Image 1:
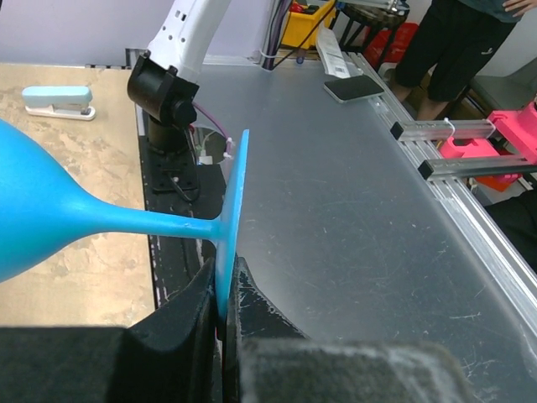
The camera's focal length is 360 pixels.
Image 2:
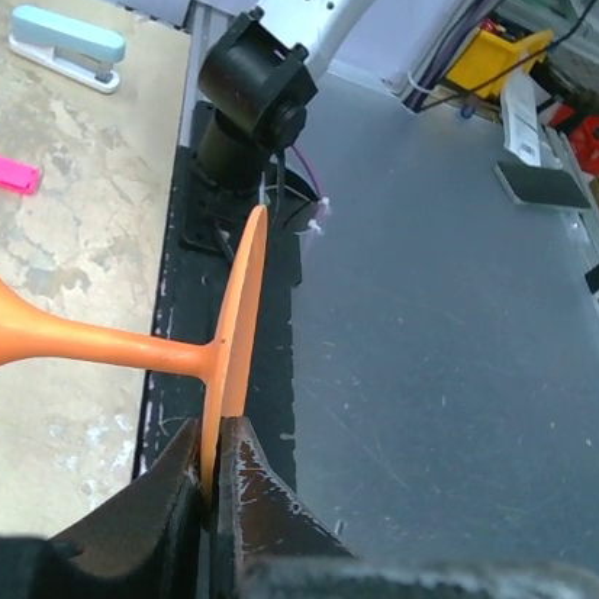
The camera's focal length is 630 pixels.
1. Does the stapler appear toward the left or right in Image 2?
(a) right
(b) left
(b)
